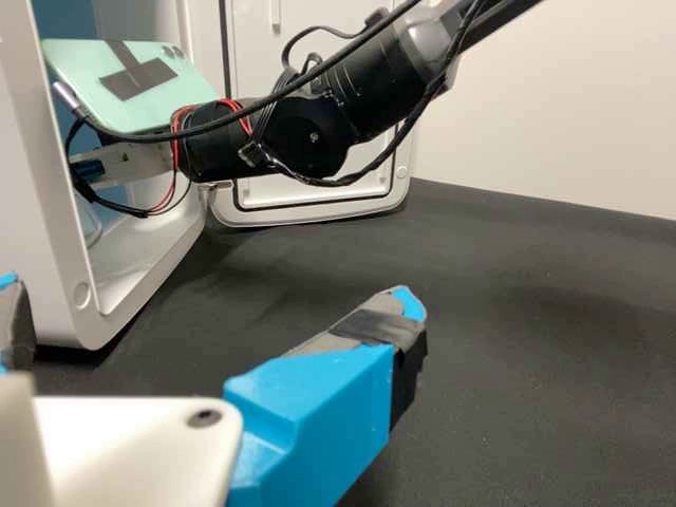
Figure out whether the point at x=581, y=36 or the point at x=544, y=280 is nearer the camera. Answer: The point at x=544, y=280
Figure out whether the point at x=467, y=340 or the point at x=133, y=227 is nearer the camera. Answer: The point at x=467, y=340
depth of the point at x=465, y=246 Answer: 57.1 cm
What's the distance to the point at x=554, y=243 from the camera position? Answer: 58.7 cm
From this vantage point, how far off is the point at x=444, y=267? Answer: 52.0 cm
